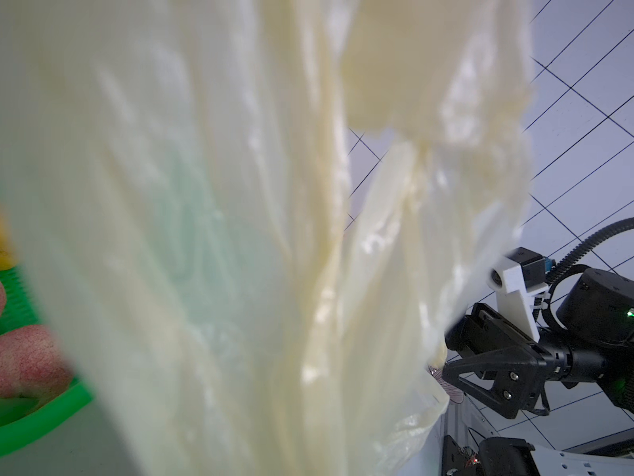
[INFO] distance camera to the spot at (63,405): 18 centimetres.
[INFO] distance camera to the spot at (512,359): 26 centimetres.
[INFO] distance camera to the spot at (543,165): 60 centimetres.
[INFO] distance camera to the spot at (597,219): 58 centimetres.
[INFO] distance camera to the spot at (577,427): 65 centimetres.
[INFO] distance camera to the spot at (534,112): 59 centimetres.
